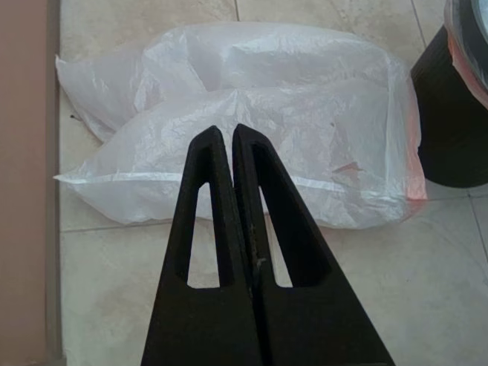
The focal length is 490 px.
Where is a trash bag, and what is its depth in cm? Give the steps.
Pixel: (301, 82)
Edge pixels: (83, 120), (418, 128)
Size in pixels = sqrt((418 - 83)^2 + (128 - 120)^2) = 335 px
Actual size: about 45.7 cm
Distance = focal length * actual size / size in pixels = 490 * 45.7 / 335 = 66.8 cm
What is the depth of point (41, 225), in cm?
62.7
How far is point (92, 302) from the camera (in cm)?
66.1
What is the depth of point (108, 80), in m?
0.693
